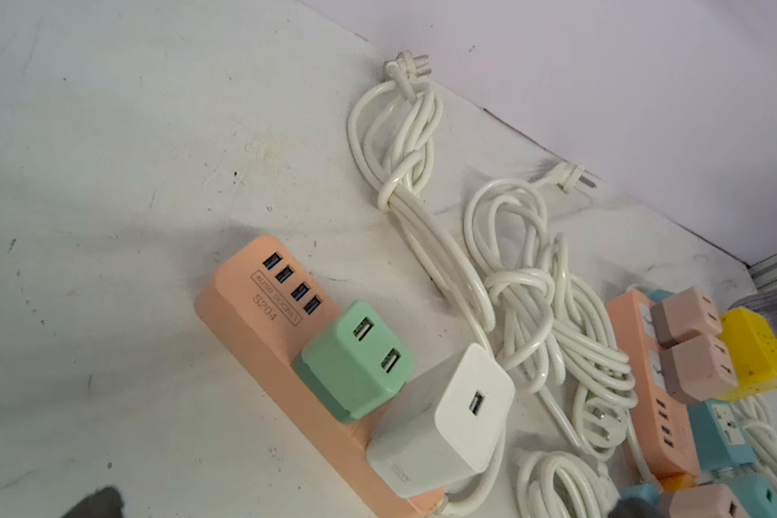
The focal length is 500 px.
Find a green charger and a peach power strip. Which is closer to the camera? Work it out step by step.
Green charger: pixel (356, 362), depth ≈ 22.0 cm
Peach power strip: pixel (262, 306), depth ≈ 25.8 cm
Depths: 22.0 < 25.8
Closer to the camera: green charger
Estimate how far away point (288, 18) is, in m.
0.45
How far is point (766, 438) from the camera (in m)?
0.48
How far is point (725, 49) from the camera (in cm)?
50.6
